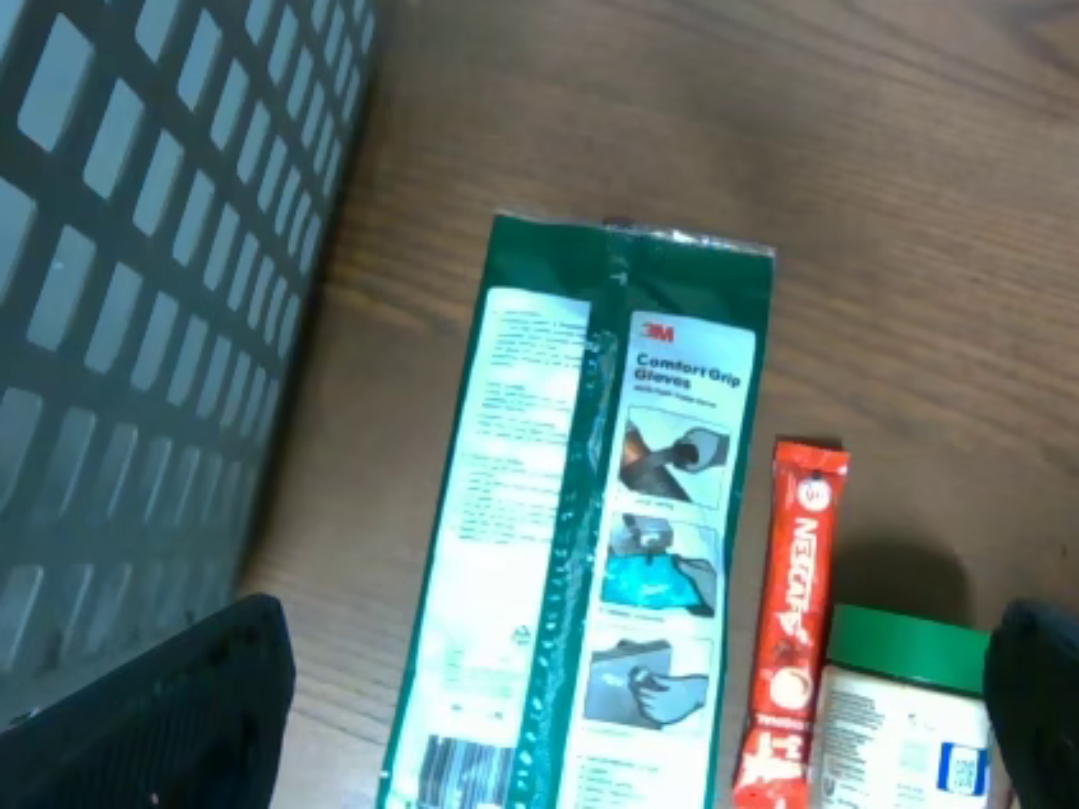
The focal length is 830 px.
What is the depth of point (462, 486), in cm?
36.6
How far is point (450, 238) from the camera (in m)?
0.41
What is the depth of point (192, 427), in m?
0.26
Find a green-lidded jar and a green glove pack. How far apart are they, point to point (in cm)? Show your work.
Green-lidded jar: pixel (901, 720), depth: about 30.0 cm
Green glove pack: pixel (562, 685), depth: about 34.3 cm
Offset across the image: about 12.7 cm
Depth offset = 34.3 - 30.0 = 4.3 cm
Total distance = sqrt(offset across the image^2 + depth offset^2) = sqrt(12.7^2 + 4.3^2) = 13.4 cm
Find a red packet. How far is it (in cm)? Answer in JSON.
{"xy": [812, 468], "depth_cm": 38.0}
